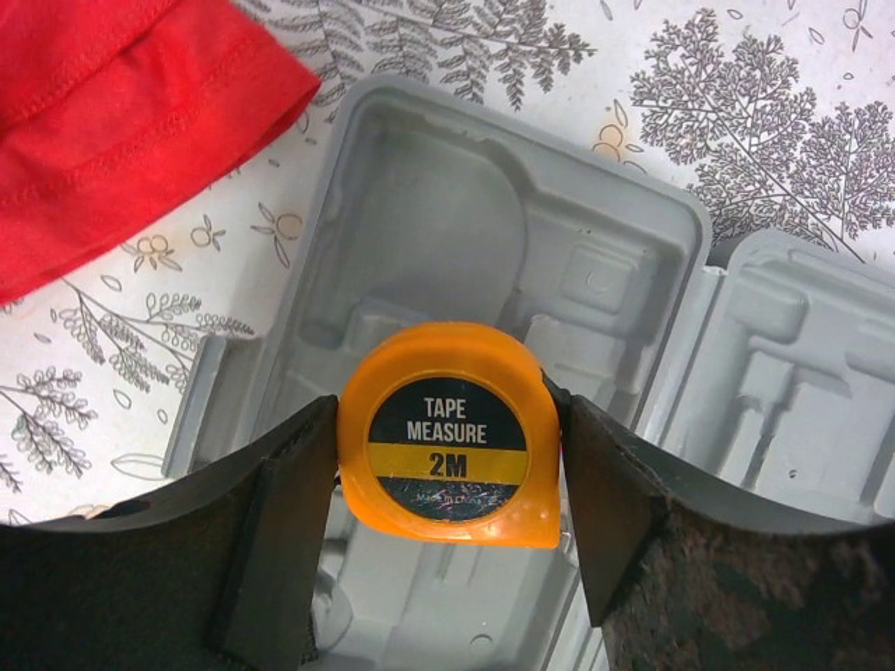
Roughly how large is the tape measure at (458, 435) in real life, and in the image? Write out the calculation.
Physical size: about 5.4 cm
Endpoints: (337, 435), (558, 435)
Size in pixels = 558 - 337 = 221 px
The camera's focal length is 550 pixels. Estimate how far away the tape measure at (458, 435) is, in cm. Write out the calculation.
Distance from the camera = focal length * physical size / size in pixels = 550 * 5.4 / 221 = 13.4 cm
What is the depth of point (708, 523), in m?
0.064
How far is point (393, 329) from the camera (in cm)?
17.1
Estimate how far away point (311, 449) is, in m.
0.117
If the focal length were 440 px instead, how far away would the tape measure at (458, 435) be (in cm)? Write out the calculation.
Distance from the camera = focal length * physical size / size in pixels = 440 * 5.4 / 221 = 10.8 cm
